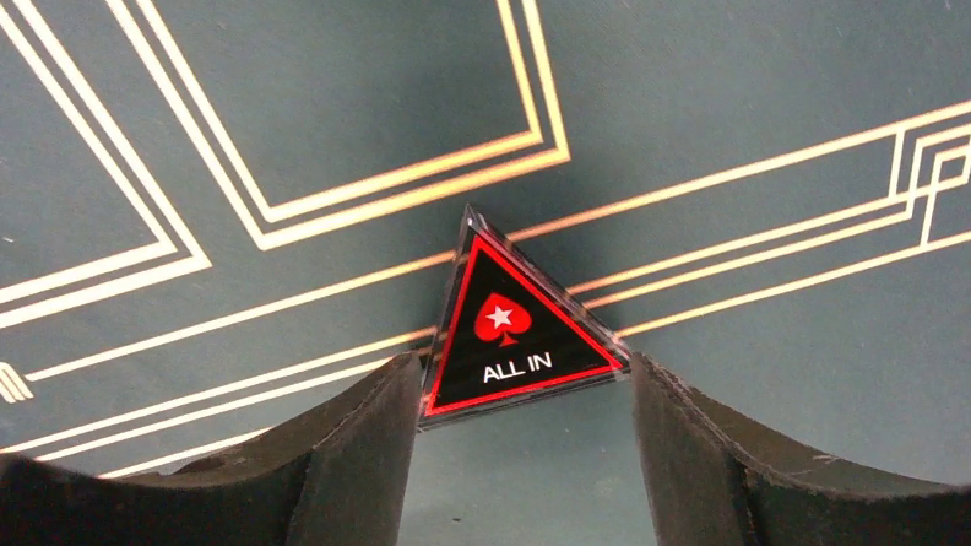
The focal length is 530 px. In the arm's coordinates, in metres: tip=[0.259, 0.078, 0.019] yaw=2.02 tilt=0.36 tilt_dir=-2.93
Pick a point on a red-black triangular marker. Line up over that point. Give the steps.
Red-black triangular marker: pixel (515, 325)
Going straight down, the gripper lands at: (520, 380)
Error right in the picture ≈ -0.001 m
Error up in the picture ≈ 0.018 m
Picture right, in the arm's axes = (cos(yaw), sin(yaw)) = (cos(2.02), sin(2.02)) = (-0.434, 0.901)
Picture up, in the arm's axes = (-sin(yaw), cos(yaw)) = (-0.901, -0.434)
Move = error right × picture right + error up × picture up = -0.001 × (-0.434, 0.901) + 0.018 × (-0.901, -0.434) = (-0.016, -0.009) m
New position = tip + move = (0.259, 0.078) + (-0.016, -0.009) = (0.243, 0.069) m
Distance to move = √((-0.016)² + (-0.009)²) = 0.018 m
Lined up already (within 0.02 m)? 0.018 < 0.02, so yes
